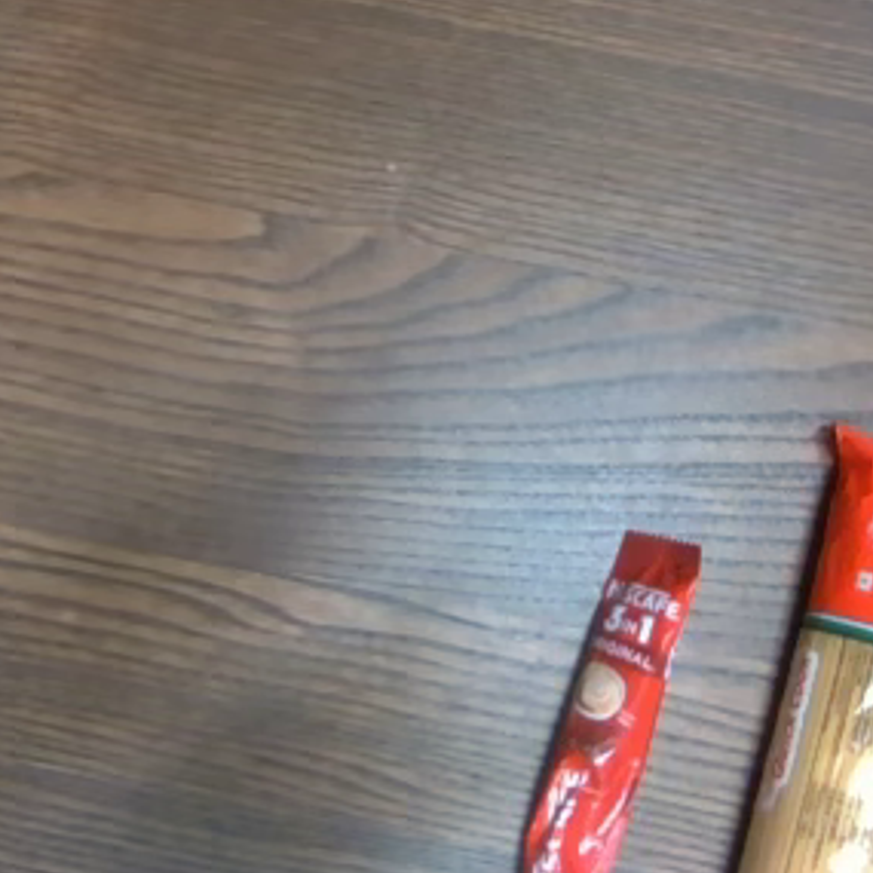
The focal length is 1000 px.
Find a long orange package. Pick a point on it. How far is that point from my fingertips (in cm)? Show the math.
Where the fingertips would meet: at (403, 713), depth ≈ 9.5 cm
Long orange package: at (574, 837), depth ≈ 30.5 cm
Ahead = object depth - fingertip depth = 30.5 - 9.5 = 21.0 cm
Right of the fingertips ≈ 5.0 cm
Down from the fingertips ≈ 11.3 cm
Straight-line distance = sqrt(ahead^2 + right^2 + down^2) = sqrt(21.0^2 + 5.0^2 + 11.3^2) = 24.4 cm
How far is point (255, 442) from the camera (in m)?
0.34
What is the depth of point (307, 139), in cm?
36.1
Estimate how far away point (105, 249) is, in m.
0.35
